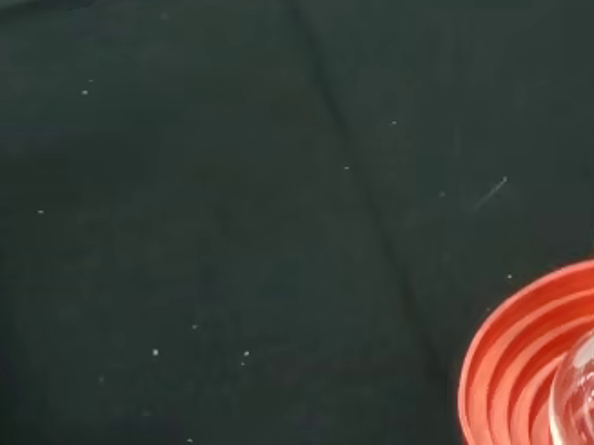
- Find the depth of the surface at (x=247, y=362). (in centimeters)
- That's 35.5 cm.
- Find the depth of the surface at (x=376, y=82). (in centimeters)
- That's 45.0 cm.
- Find the depth of the surface at (x=95, y=404). (in centimeters)
- That's 35.4 cm.
- Find the depth of the surface at (x=26, y=264). (in centimeters)
- That's 40.6 cm.
- Find the depth of the surface at (x=562, y=115). (in centimeters)
- That's 41.7 cm.
- Find the depth of the surface at (x=222, y=373). (in centimeters)
- That's 35.3 cm.
